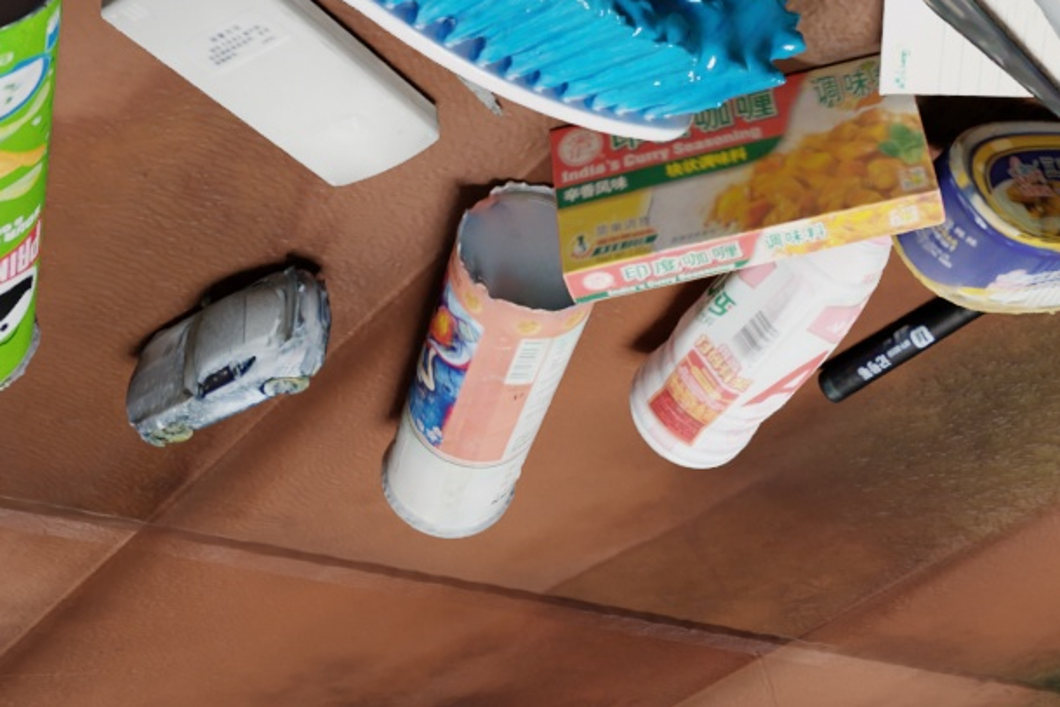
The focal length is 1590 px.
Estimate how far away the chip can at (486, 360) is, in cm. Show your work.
Edge pixels: (551, 187), (439, 538)
Real size parallel to the image plane ≈ 17.7 cm
Apparent size = √((551 - 439)² + (538 - 187)²) = 368 px
Distance from the camera = focal length · real size / apparent size = 1590 · 17.7 / 368 = 76.5 cm
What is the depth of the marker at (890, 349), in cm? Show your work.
Edge pixels: (820, 391), (962, 306)
Real size parallel to the image plane ≈ 8.7 cm
Apparent size = √((962 - 820)² + (391 - 306)²) = 165 px
Distance from the camera = focal length · real size / apparent size = 1590 · 8.7 / 165 = 83.8 cm
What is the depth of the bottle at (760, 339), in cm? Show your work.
Edge pixels: (889, 237), (674, 465)
Real size parallel to the image plane ≈ 15.0 cm
Apparent size = √((889 - 674)² + (465 - 237)²) = 313 px
Distance from the camera = focal length · real size / apparent size = 1590 · 15.0 / 313 = 76.2 cm
